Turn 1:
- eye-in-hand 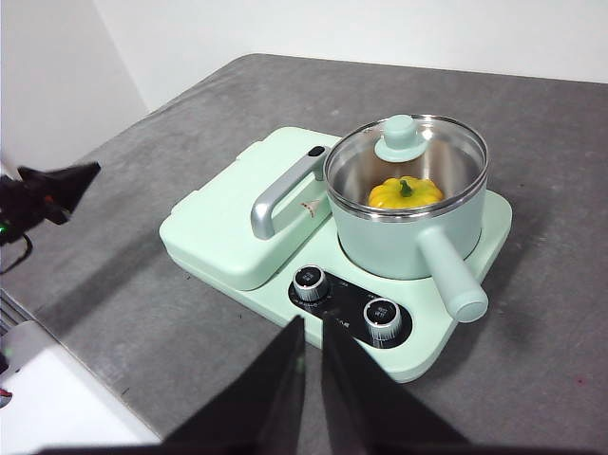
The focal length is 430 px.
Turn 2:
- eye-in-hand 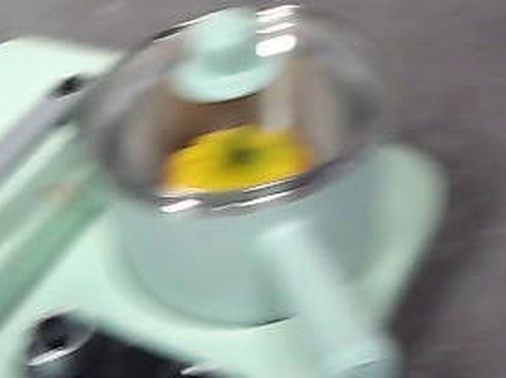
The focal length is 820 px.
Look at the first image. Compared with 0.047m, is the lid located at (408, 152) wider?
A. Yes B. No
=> A. Yes
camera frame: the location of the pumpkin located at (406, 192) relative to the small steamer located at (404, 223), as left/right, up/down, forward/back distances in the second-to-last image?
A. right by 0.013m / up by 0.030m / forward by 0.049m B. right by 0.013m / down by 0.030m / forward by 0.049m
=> A. right by 0.013m / up by 0.030m / forward by 0.049m
